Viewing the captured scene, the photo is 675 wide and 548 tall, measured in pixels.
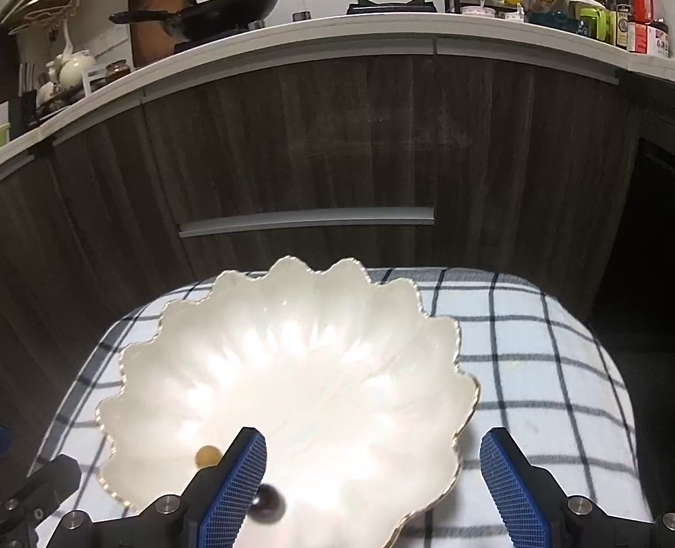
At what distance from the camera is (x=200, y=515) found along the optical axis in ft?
0.215

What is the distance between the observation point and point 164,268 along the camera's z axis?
0.868 m

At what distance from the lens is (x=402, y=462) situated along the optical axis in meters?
0.214

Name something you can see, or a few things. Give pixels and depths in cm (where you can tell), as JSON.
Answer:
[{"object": "wok", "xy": [220, 11]}, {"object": "counter", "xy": [369, 28], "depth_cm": 48.8}]

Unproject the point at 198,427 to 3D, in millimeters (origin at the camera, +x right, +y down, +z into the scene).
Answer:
(-121, 124, 269)

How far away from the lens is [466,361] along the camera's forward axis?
0.299 meters

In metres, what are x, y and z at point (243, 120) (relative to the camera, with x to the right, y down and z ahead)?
(-0.182, -0.297, 0.633)

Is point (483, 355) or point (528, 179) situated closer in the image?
point (483, 355)

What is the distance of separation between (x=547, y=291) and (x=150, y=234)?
960 millimetres

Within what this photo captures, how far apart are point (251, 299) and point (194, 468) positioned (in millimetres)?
165

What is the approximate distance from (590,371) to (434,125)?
1.591ft

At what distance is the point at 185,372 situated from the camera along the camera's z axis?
0.982ft

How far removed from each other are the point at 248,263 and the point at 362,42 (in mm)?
531

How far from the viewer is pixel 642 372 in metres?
0.467

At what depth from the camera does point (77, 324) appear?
834 millimetres

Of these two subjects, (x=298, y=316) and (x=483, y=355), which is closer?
(x=483, y=355)

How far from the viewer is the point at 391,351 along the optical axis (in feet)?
0.960

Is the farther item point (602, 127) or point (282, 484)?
point (602, 127)
